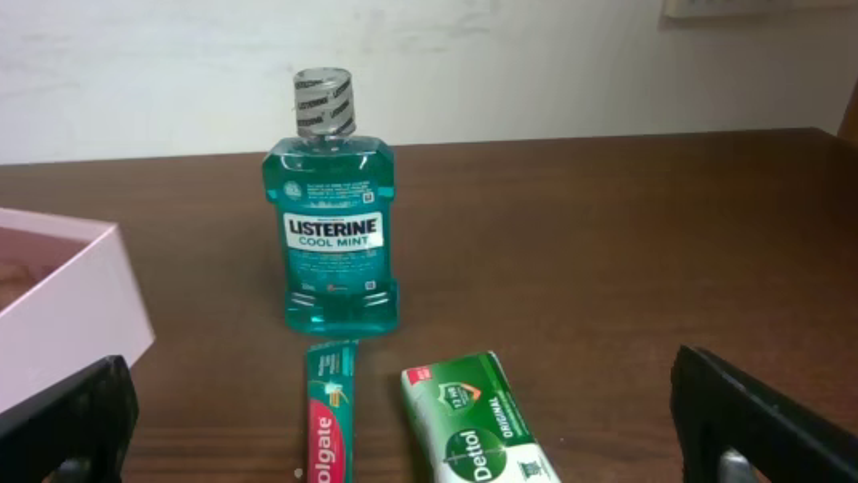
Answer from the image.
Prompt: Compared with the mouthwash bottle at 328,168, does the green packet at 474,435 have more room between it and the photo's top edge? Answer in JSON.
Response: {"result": "yes"}

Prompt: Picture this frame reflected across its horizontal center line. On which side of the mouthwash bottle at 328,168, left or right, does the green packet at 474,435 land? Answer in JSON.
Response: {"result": "right"}

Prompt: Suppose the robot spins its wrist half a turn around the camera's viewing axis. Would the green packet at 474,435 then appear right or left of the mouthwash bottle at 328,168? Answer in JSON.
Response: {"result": "left"}

